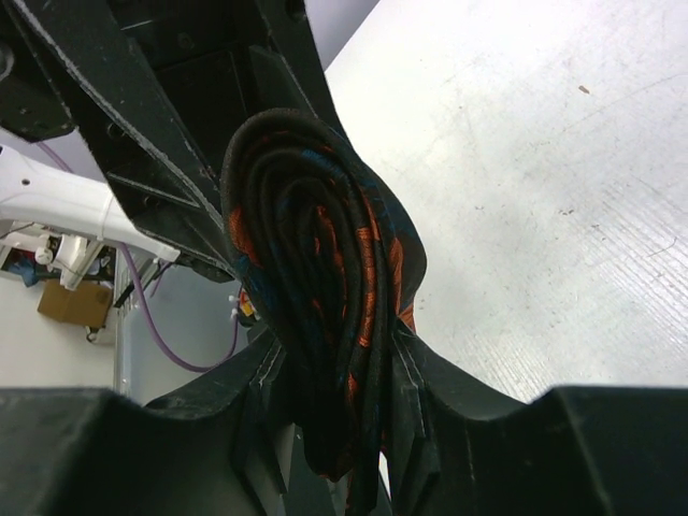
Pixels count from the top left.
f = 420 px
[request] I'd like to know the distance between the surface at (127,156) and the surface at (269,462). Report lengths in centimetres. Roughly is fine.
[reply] ~11 cm
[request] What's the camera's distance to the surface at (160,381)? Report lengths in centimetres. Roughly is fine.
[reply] ~75 cm
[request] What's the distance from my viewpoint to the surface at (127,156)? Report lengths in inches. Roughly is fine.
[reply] ~6 in
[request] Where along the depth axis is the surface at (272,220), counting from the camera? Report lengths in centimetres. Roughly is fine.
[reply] ~11 cm
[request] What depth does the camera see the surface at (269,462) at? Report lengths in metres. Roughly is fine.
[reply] ~0.09 m
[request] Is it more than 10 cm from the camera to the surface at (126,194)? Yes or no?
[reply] Yes
